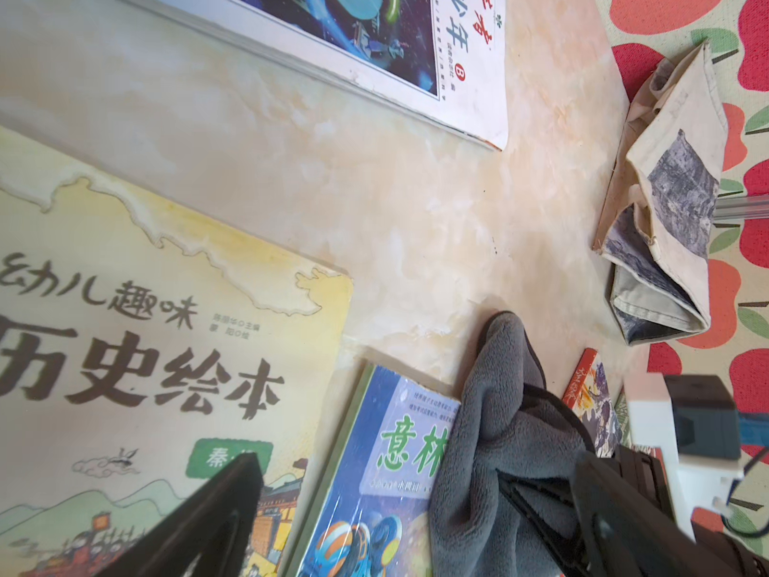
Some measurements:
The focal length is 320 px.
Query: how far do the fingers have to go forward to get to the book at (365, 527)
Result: It's 4.2 centimetres.
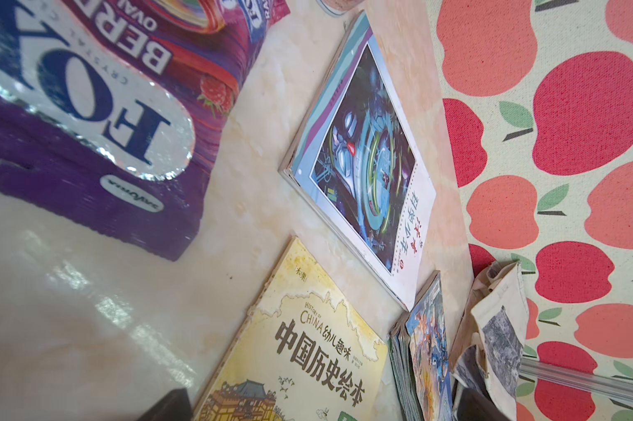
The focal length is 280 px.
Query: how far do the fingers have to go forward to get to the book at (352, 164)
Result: It's 20.0 centimetres.
